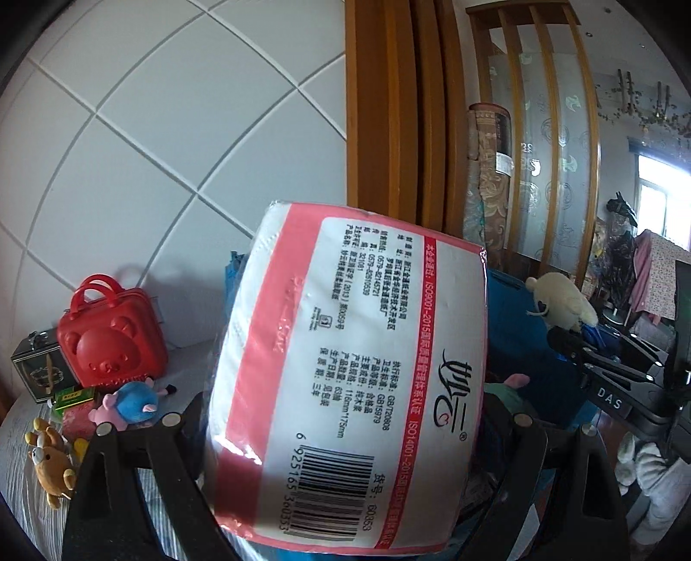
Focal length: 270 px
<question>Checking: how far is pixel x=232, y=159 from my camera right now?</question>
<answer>About 60.2 cm</answer>
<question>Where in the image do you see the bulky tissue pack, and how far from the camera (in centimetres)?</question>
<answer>x=346, y=371, 7.2 cm</answer>
